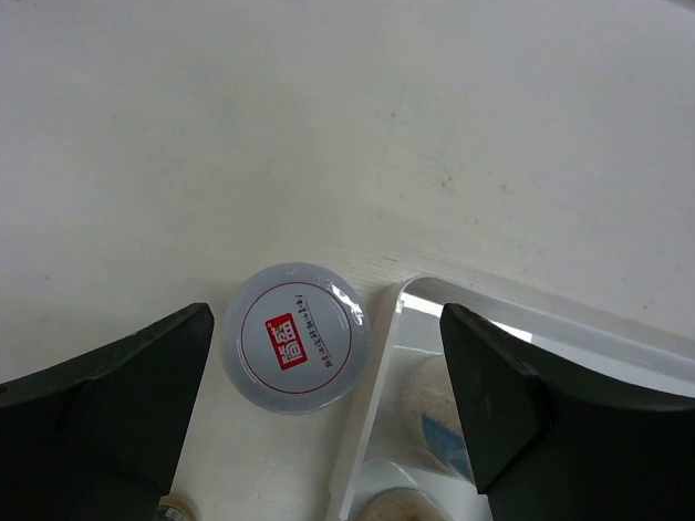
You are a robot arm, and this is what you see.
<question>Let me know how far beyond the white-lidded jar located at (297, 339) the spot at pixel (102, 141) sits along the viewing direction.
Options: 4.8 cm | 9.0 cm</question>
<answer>9.0 cm</answer>
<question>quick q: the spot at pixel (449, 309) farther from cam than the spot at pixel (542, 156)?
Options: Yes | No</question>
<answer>No</answer>
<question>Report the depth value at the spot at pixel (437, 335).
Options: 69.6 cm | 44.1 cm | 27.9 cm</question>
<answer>27.9 cm</answer>
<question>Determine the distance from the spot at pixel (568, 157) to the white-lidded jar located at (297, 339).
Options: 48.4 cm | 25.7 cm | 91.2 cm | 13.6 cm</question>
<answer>25.7 cm</answer>
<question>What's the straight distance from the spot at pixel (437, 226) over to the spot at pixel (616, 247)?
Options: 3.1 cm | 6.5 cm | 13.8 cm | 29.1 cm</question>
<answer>13.8 cm</answer>
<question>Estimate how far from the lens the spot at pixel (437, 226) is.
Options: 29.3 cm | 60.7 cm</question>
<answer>29.3 cm</answer>
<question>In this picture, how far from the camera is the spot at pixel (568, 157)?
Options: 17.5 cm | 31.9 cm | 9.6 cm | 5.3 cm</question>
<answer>31.9 cm</answer>
